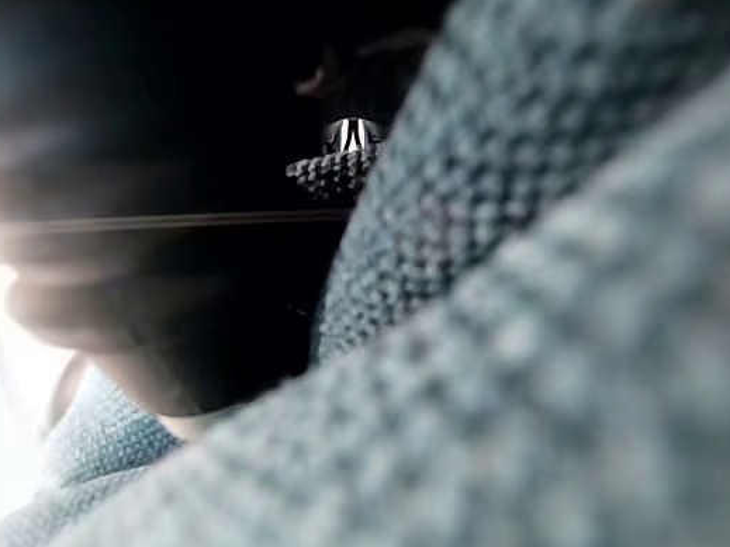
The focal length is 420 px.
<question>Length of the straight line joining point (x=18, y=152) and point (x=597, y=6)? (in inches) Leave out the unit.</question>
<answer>1.8</answer>
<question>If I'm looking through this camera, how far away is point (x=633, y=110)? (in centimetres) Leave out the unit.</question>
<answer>2.2</answer>
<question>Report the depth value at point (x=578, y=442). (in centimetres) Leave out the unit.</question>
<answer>2.0</answer>
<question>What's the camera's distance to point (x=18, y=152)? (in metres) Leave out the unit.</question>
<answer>0.038</answer>
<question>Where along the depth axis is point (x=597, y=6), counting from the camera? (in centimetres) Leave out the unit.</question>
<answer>2.1</answer>
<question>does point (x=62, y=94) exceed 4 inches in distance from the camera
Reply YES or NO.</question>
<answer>NO</answer>
